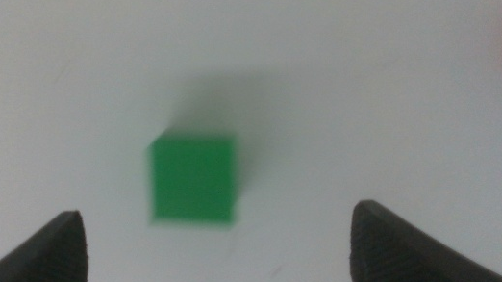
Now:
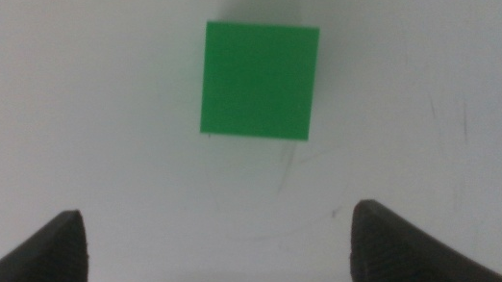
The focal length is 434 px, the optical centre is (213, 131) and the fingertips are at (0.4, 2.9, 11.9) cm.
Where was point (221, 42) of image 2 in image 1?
[166, 154]
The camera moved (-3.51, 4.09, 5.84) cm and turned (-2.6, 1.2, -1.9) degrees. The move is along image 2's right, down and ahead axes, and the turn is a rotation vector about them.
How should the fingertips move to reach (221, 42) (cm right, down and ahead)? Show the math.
Match in image 1: (166, 154)
Lens distortion: small
With the camera's turn undone = (166, 154) rotated by (2.6, -1.2, 1.9) degrees = (156, 133)
Shift in y = 133 - 42 = 91 px
Pixels from centre = 133 - 131 = 2 px
Depth = (focal length × move down - pixels from centre × move ahead) / shift = (434 × 4.09 - 2 × 5.84) / 91 = (1775.06 - 11.68) / 91 = 1763.38 / 91 = 19.4 cm
Right of the camera = (x - centre x) × depth / focal length = (221 - 213) × 19.4 / 434 = 0.4 cm
Down from the camera = (y - centre y) × depth / focal length = (42 - 131) × 19.4 / 434 = -4.0 cm
From the fingertips = (right, down, depth) - fingertips = (0.4, -4.0, 19.4) - (0.4, 2.9, 11.9) = (0.0, -6.9, 7.5) cm
Would closing now pinch that exact spot? no
